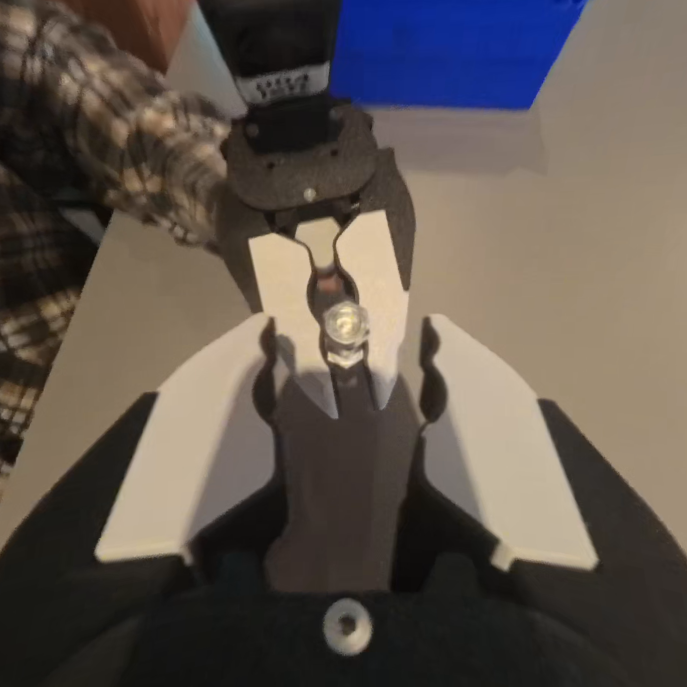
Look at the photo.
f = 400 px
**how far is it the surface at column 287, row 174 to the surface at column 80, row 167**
284 millimetres

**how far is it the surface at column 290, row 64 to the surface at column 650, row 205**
342 millimetres

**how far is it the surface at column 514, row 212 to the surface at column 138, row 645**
378 millimetres

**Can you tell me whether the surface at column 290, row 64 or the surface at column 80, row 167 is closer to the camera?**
the surface at column 290, row 64

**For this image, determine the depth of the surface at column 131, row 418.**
85 millimetres

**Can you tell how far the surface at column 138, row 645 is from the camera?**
47 millimetres

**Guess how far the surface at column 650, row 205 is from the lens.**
345 millimetres

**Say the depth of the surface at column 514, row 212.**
349 millimetres

